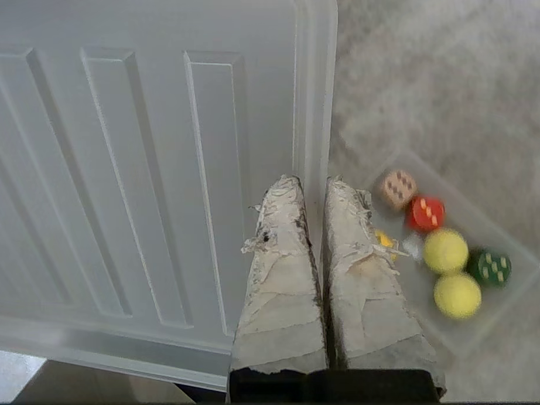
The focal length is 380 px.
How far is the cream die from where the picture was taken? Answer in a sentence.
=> The cream die lies at roughly 0.575 m from the camera.
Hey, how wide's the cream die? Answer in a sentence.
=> The estimated width of the cream die is 0.054 m.
